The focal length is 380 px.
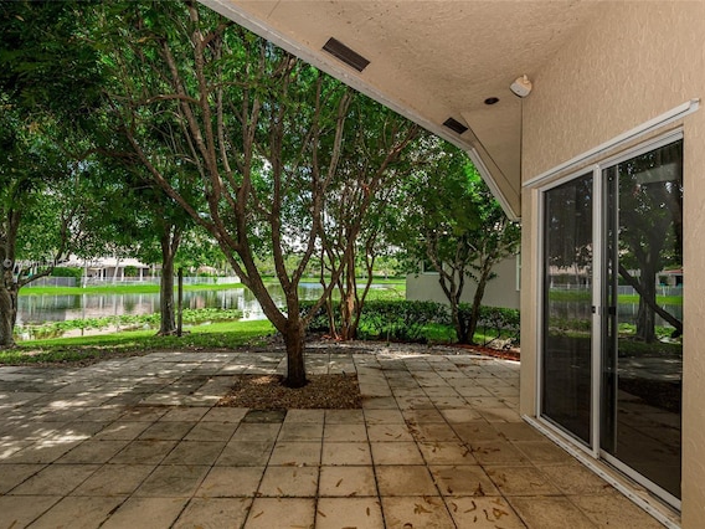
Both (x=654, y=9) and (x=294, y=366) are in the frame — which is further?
(x=294, y=366)

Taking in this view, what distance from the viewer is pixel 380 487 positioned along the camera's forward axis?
266 centimetres

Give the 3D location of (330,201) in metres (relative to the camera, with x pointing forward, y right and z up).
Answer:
(8.11, -0.48, 1.35)

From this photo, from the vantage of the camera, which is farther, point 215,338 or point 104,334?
point 104,334

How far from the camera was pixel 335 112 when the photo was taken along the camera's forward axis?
5.15 meters

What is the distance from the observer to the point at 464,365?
641 centimetres

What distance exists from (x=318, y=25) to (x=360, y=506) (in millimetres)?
3741

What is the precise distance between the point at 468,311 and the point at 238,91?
7.43m

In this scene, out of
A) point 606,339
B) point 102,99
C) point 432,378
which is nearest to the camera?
point 606,339

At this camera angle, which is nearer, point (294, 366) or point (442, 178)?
point (294, 366)

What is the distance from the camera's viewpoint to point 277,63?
4.74 metres

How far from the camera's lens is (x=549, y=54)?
3538 mm

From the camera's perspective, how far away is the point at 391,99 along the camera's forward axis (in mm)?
4195

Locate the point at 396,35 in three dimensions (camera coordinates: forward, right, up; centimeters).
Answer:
(333, 39, 202)

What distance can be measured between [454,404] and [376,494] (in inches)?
86.2

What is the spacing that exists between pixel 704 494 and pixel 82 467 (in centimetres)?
407

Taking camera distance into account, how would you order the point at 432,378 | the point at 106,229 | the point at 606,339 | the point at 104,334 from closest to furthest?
the point at 606,339 → the point at 432,378 → the point at 106,229 → the point at 104,334

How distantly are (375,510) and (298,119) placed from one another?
17.1 ft

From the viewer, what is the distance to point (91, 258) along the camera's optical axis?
10862 millimetres

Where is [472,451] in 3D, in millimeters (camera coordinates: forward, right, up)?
(3264, 1026, -1605)

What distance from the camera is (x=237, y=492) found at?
8.39 ft

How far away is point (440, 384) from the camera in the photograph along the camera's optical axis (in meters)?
5.30

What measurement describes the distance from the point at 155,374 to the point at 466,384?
455 cm
